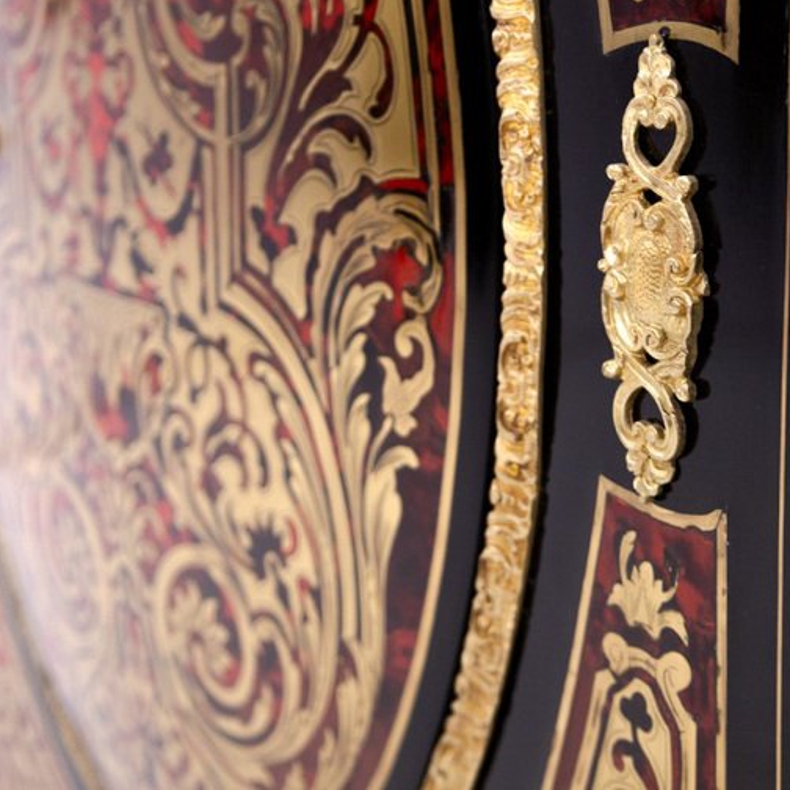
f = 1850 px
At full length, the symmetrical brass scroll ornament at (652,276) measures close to 5 inches.
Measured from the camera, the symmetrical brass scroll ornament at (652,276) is 21 inches away.
